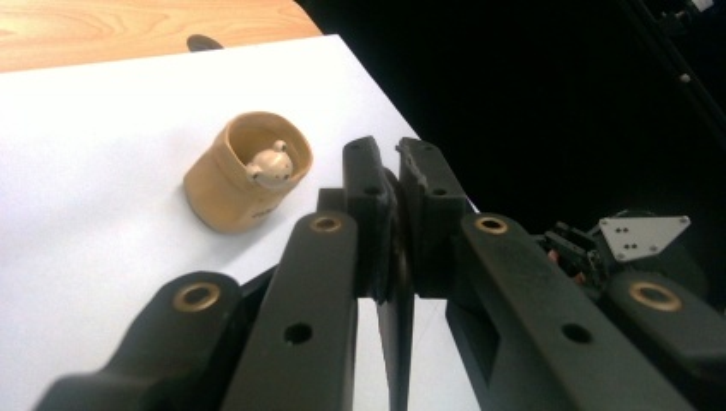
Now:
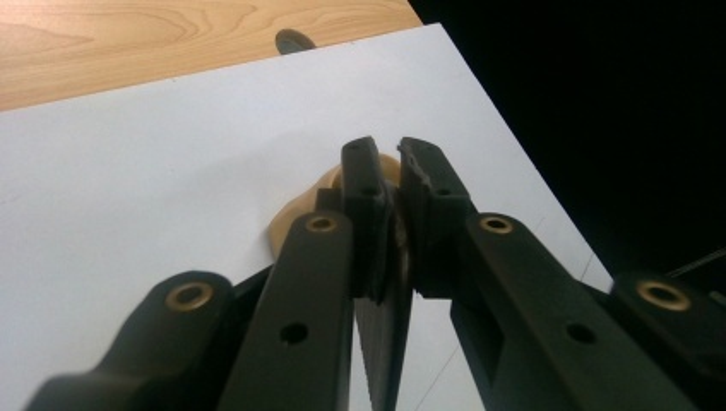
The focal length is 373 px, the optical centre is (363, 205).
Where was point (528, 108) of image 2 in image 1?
[438, 116]
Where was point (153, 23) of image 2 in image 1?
[70, 23]
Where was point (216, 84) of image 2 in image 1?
[133, 71]
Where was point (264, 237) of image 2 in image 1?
[182, 189]
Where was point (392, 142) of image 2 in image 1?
[297, 124]
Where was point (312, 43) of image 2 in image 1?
[221, 46]
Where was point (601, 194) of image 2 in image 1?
[510, 186]
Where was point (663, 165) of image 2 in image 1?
[552, 155]
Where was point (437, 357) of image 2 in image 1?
hidden
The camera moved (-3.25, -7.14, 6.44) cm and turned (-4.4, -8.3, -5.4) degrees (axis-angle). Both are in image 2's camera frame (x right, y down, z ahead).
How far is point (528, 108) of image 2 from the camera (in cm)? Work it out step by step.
Match in image 1: (438, 116)
Lens distortion: small
Without the rotation = (438, 116) rotated by (4.4, 8.3, 5.4) degrees = (509, 91)
Parallax in x = 509 - 528 = -19 px
Pixels from centre = 509 - 363 = 146 px
Depth = (focal length * move right - pixels from centre * move ahead) / parallax = (373 * (-3.25) - 146 * 6.44) / (-19) = (-1212.25 - 940.24) / (-19) = -2152.49 / (-19) = 113.3 cm
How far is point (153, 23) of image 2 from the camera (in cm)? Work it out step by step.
Match in image 1: (70, 23)
Lens distortion: small
Without the rotation = (70, 23) rotated by (4.4, 8.3, 5.4) degrees = (157, -18)
Parallax in y = -18 - 23 = -41 px
Pixels from centre = -18 - 205 = -223 px
Depth = (focal length * move down - pixels from centre * move ahead) / parallax = (373 * (-7.14) - (-223) * 6.44) / (-41) = (-2663.22 - (-1436.12)) / (-41) = -1227.1 / (-41) = 29.9 cm
